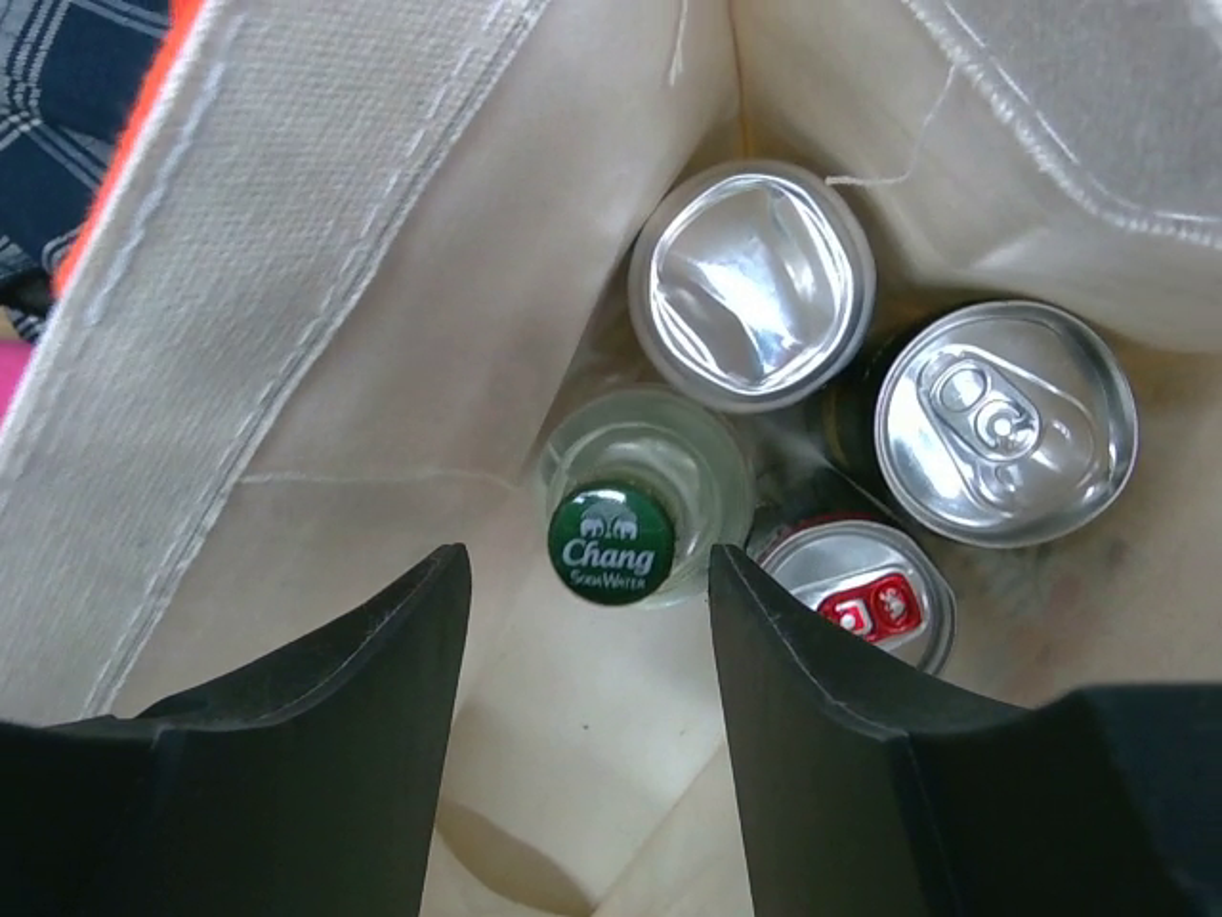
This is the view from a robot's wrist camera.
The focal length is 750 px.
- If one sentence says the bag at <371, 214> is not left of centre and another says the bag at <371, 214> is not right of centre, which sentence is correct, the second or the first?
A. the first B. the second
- B
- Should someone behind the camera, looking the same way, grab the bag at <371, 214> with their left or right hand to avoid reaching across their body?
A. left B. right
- A
